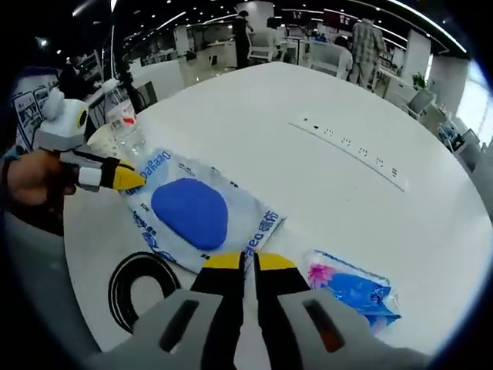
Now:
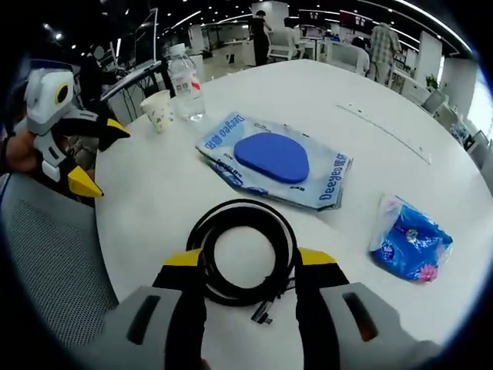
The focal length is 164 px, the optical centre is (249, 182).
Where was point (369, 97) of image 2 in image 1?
[339, 105]
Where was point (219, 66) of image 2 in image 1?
[201, 69]
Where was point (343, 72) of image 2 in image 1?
[316, 75]
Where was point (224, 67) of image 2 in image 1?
[206, 69]
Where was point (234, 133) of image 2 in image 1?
[156, 176]
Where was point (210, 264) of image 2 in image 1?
[128, 305]
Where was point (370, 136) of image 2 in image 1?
[323, 165]
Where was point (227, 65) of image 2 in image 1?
[210, 66]
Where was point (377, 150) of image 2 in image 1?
[327, 186]
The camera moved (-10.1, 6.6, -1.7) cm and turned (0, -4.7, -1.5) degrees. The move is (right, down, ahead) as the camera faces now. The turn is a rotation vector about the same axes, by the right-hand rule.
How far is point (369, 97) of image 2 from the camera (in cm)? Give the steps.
Match in image 1: (339, 105)
Lens distortion: too large to triangulate
Depth by eye ≈ 37.8 cm
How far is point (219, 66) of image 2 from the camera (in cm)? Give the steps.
Match in image 1: (201, 69)
Lens distortion: too large to triangulate
Depth by eye ≈ 377.0 cm
